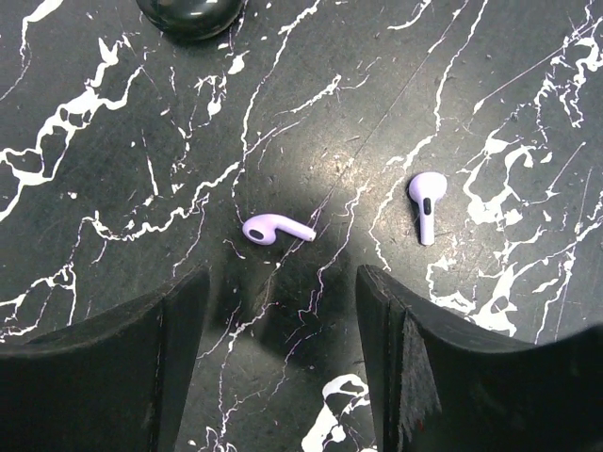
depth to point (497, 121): 168 mm
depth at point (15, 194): 182 mm
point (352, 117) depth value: 171 mm
